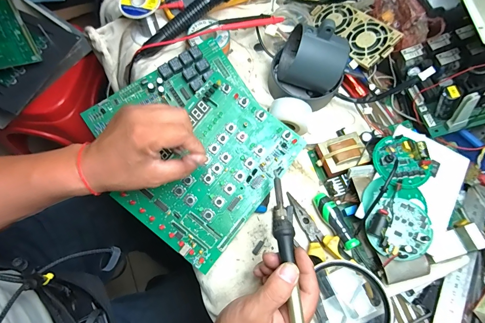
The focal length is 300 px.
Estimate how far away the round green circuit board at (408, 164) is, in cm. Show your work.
Endpoints: (373, 167), (437, 167)
Physical size ≈ 8.1 cm
Size in pixels = 437 − 373 = 64 px
Distance from the camera = focal length × physical size ÷ size in pixels = 300 × 8.1 ÷ 64 = 38.0 cm
